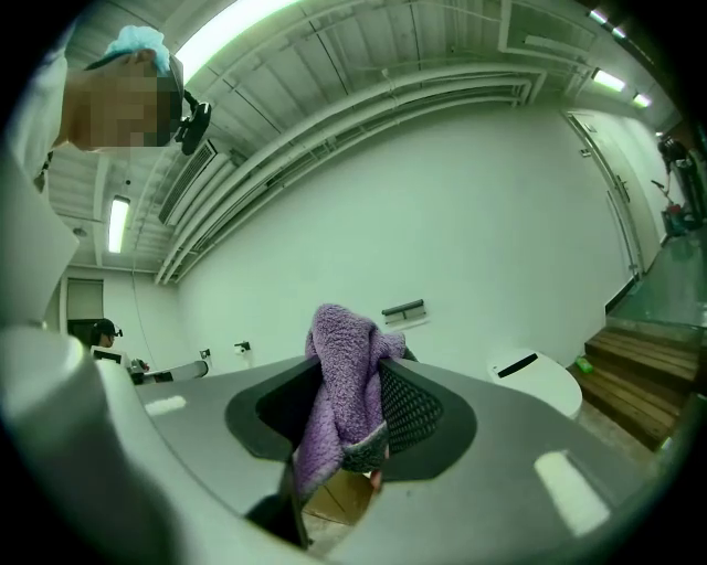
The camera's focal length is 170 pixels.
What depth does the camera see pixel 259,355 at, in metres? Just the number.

1.635

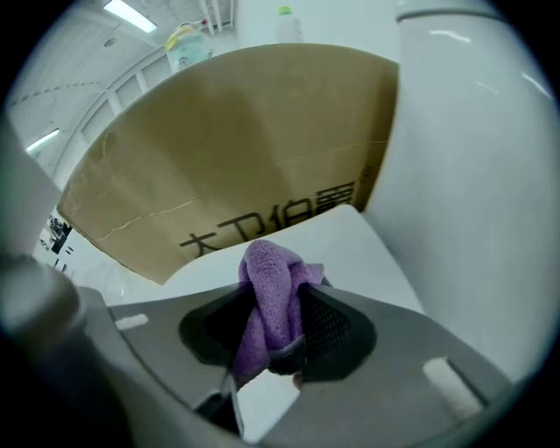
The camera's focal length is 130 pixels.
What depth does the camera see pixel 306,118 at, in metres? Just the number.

0.127

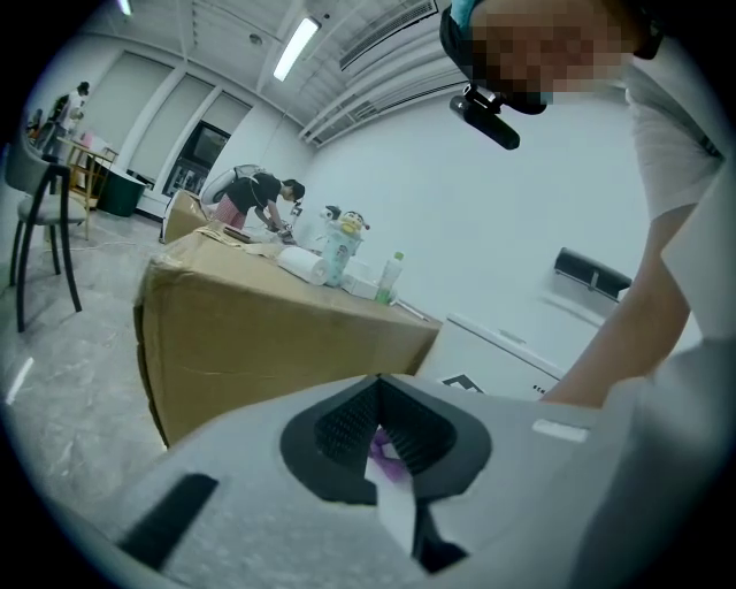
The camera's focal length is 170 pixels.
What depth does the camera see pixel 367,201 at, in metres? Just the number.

1.331

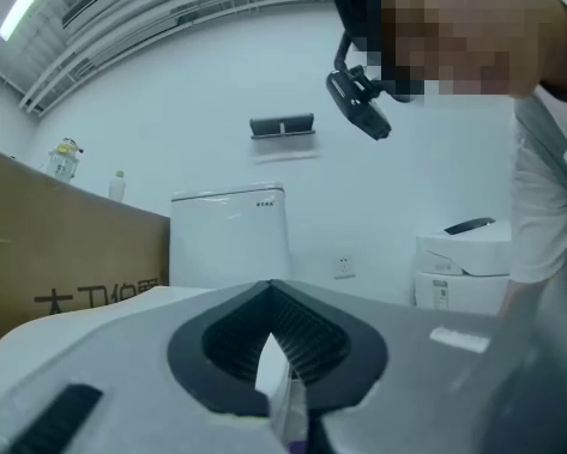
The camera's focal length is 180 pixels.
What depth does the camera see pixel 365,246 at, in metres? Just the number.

0.725

